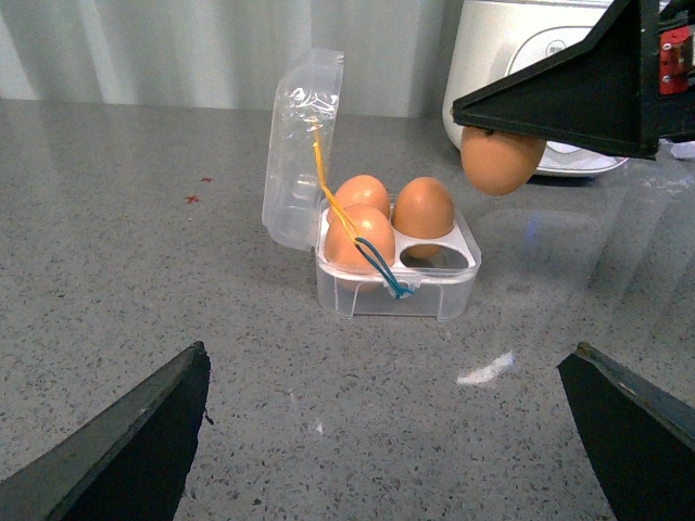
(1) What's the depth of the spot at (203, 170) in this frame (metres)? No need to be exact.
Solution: The depth is 0.46 m.
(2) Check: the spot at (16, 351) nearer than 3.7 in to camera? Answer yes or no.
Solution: No.
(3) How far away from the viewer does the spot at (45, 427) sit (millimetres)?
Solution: It's about 193 mm away.
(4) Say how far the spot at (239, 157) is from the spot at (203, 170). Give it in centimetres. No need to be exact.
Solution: About 5 cm, straight-line.
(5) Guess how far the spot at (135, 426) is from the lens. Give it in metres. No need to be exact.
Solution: It's roughly 0.07 m from the lens.
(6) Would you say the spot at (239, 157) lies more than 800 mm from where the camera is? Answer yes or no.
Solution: No.
